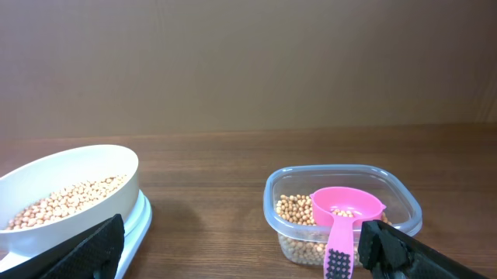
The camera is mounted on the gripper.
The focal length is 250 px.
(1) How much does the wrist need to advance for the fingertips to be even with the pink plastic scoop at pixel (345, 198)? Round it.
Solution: About 0.18 m.
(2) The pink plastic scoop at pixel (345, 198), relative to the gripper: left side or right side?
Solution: Right, no doubt.
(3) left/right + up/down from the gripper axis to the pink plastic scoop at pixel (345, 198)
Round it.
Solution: You'd move 0.12 m to the right and 0.12 m down.
